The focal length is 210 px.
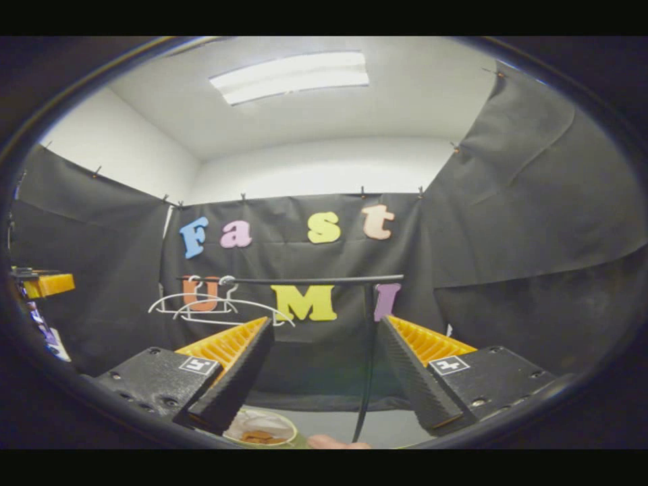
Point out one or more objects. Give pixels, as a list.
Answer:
- rail (311, 280)
- hamper (279, 422)

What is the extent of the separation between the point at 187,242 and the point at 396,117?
6.876 feet

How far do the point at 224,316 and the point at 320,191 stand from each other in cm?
115.5

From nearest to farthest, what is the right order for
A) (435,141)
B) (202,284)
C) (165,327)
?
(165,327) < (202,284) < (435,141)

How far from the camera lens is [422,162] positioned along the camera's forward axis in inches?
59.64

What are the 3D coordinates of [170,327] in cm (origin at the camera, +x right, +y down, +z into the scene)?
(-93.7, 55.0, 83.7)

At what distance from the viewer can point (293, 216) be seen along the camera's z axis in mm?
1227

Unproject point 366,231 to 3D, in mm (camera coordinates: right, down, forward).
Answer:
(257, -79, 1236)

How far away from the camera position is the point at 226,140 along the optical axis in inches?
68.54

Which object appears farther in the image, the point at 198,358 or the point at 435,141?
the point at 435,141

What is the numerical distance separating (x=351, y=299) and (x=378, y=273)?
0.225m

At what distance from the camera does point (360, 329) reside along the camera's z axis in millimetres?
1032

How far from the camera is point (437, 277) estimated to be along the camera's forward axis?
103.6 cm

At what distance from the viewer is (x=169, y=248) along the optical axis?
3.196ft

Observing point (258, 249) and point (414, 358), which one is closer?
point (414, 358)

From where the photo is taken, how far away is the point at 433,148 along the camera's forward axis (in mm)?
1591

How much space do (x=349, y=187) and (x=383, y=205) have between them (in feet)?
1.037

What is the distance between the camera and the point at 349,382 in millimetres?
957
